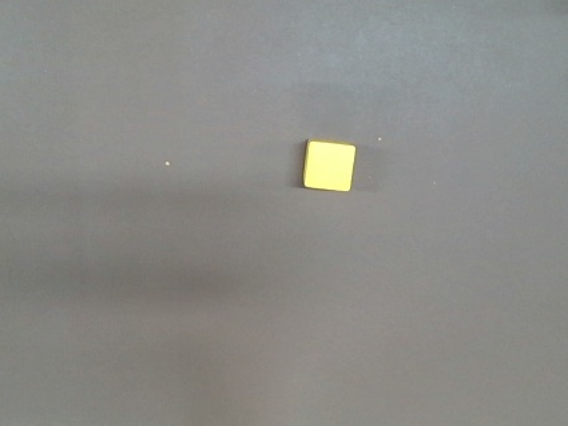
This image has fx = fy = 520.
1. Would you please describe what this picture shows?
A small yellow block with rounded corners rests on a plain grey surface with a few tiny specks around it.
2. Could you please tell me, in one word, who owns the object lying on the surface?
Unknown
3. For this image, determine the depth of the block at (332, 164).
0.568 m
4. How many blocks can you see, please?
Just one
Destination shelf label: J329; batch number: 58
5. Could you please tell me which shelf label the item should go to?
The item should go to the shelf labelled J329.
